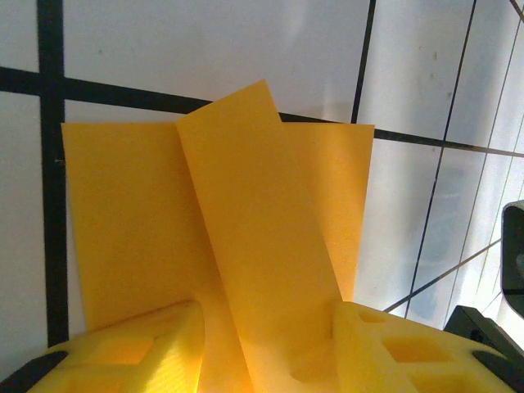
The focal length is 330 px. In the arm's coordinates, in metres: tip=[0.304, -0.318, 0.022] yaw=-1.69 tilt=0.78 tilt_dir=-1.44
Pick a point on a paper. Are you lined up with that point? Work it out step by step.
Paper: at (123, 229)
Going straight down, the gripper lands at: (265, 316)
Error right in the image ≈ -0.032 m
Error up in the image ≈ 0.032 m
Image right, in the arm's axes = (cos(yaw), sin(yaw)) = (cos(-1.69), sin(-1.69)) = (-0.119, -0.993)
Image up, in the arm's axes = (-sin(yaw), cos(yaw)) = (0.993, -0.119)
Move = error right × image right + error up × image up = -0.032 × (-0.119, -0.993) + 0.032 × (0.993, -0.119) = (0.036, 0.028) m
New position = tip + move = (0.304, -0.318) + (0.036, 0.028) = (0.340, -0.290) m
Length of the move = √(0.036² + 0.028²) = 0.046 m
Lined up (within 0.02 m)? 0.046 ≥ 0.02, so no
